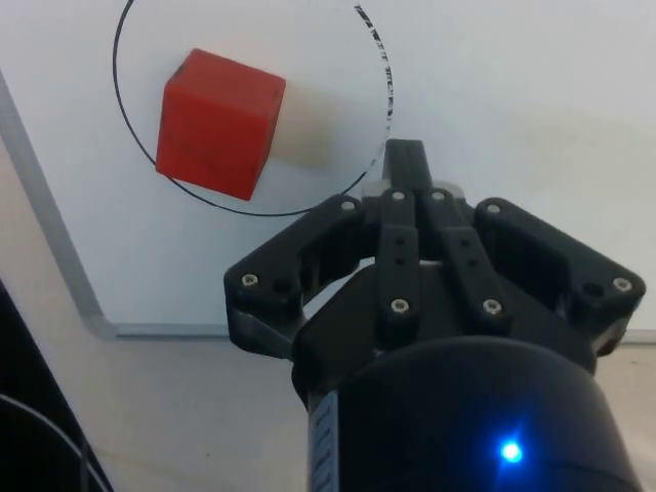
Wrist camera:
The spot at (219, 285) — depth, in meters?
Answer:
about 0.427 meters
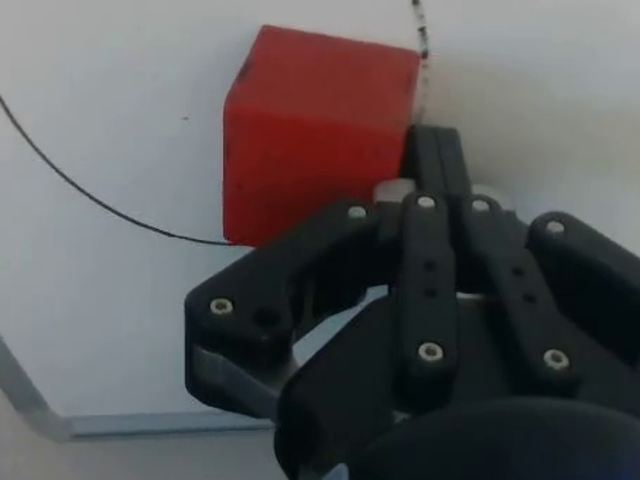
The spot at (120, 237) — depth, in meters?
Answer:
about 0.339 meters
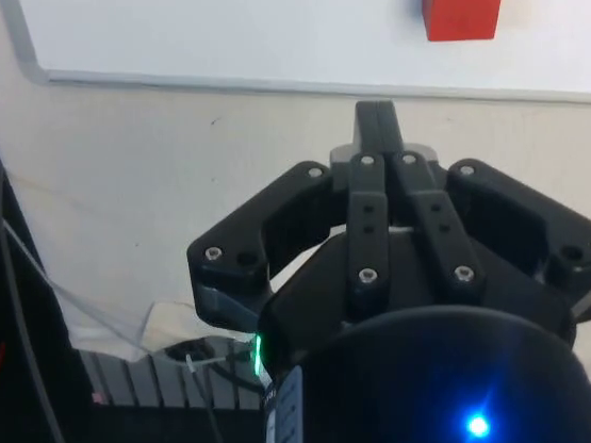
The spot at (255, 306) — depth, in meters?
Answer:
about 0.158 meters
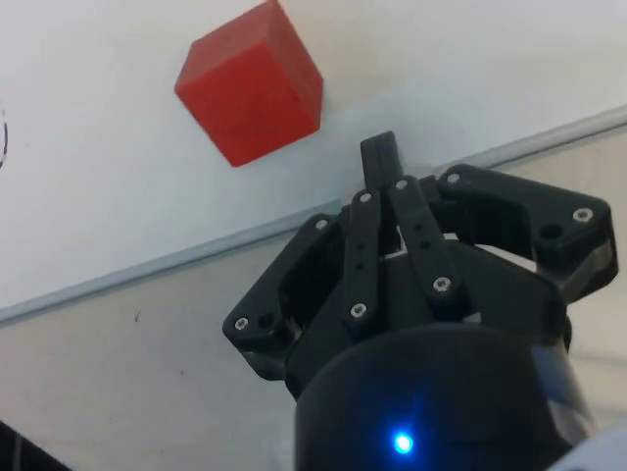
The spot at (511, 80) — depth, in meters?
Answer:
about 0.312 meters
